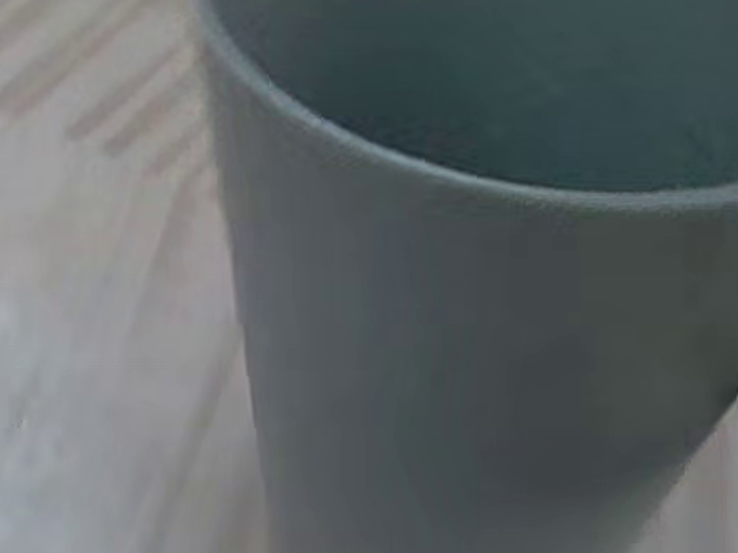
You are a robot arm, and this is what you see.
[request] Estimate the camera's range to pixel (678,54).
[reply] It's about 14.9 centimetres away.
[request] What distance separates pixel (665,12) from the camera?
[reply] I'd estimate 14.8 centimetres.
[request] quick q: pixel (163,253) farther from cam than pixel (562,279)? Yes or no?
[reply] Yes.
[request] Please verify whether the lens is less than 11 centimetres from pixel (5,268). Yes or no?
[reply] No.
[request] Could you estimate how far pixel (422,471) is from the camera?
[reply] Maybe 12.7 centimetres.
